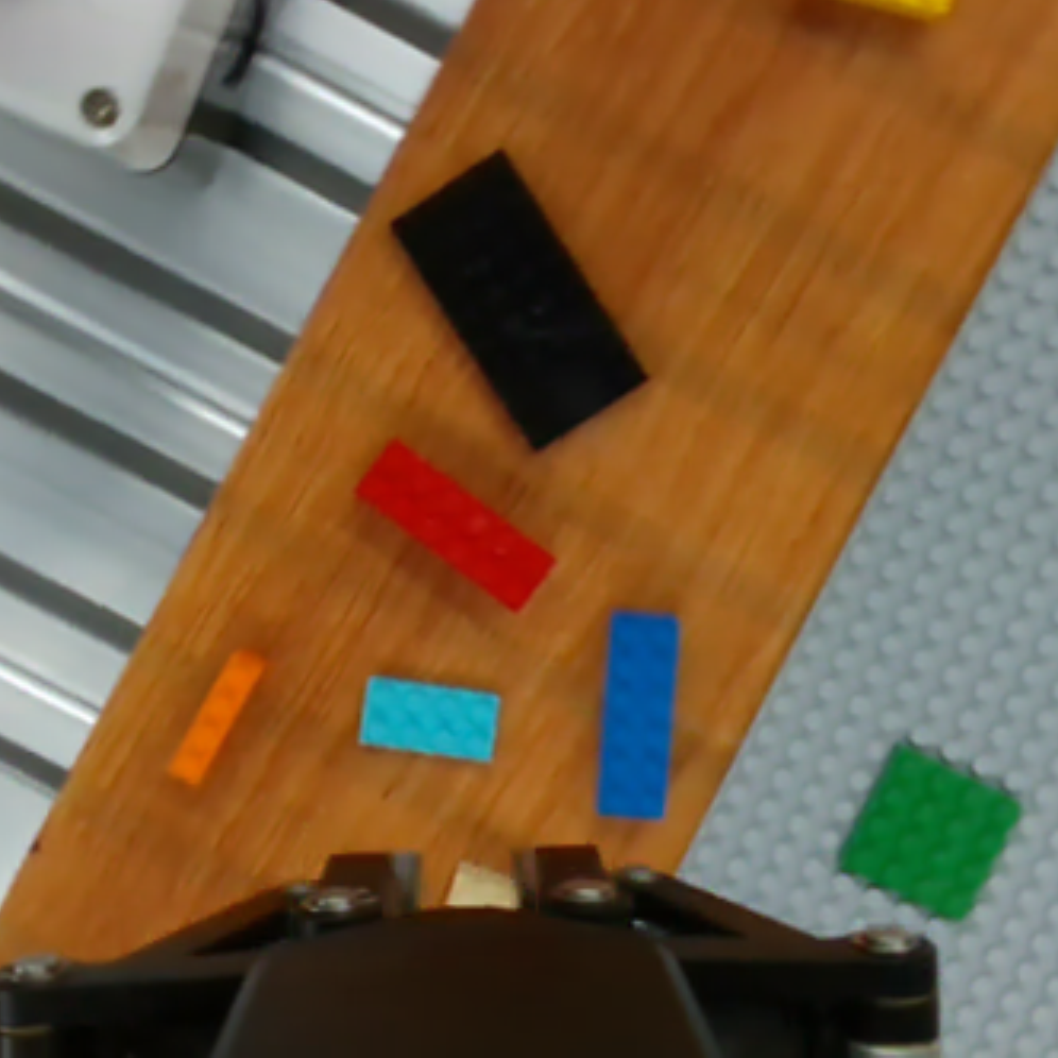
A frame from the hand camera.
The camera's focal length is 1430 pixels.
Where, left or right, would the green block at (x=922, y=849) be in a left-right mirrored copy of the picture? Left
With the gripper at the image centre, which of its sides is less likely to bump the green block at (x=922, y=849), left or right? Left
